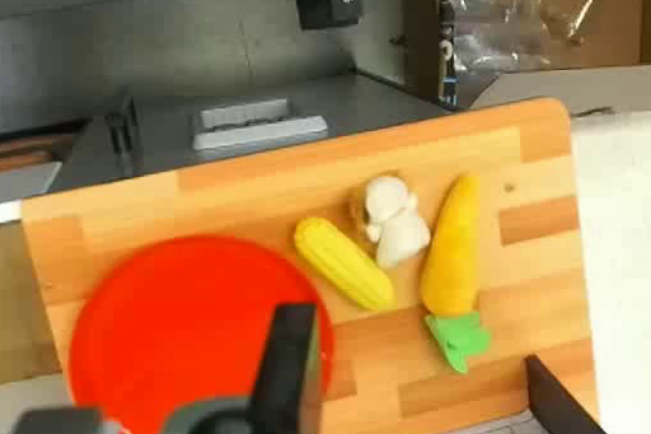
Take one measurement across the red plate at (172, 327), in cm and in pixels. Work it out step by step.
True size ≈ 18.0 cm
Opposite edges: (69, 382), (313, 288)
Size in the image = √((313 − 69)² + (382 − 288)²) = 261 px
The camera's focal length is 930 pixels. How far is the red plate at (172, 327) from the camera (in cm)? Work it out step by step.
Depth = focal length × true size ÷ size in the image = 930 × 18.0 ÷ 261 = 64.1 cm
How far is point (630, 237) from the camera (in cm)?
139.5
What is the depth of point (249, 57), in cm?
119.2
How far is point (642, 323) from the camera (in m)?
1.44
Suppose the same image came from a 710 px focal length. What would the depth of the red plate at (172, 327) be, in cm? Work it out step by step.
Depth = focal length × true size ÷ size in the image = 710 × 18.0 ÷ 261 = 49.0 cm
